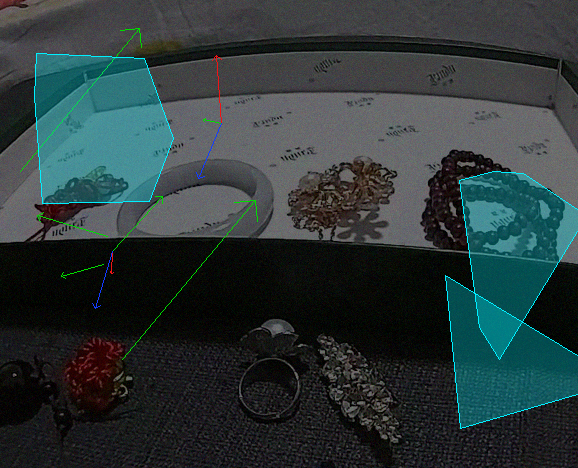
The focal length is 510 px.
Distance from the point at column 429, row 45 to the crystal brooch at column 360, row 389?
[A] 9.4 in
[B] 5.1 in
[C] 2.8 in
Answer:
A
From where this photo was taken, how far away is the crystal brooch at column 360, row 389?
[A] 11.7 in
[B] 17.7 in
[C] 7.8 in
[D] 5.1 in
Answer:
D
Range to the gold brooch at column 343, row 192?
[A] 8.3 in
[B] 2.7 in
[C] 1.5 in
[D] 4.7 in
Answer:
A
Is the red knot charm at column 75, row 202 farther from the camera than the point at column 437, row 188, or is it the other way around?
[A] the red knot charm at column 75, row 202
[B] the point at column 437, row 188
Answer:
A
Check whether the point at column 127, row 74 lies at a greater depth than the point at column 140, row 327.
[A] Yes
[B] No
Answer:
A
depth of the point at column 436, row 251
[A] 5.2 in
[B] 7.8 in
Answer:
A
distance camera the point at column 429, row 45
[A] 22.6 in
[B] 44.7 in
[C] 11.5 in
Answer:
C
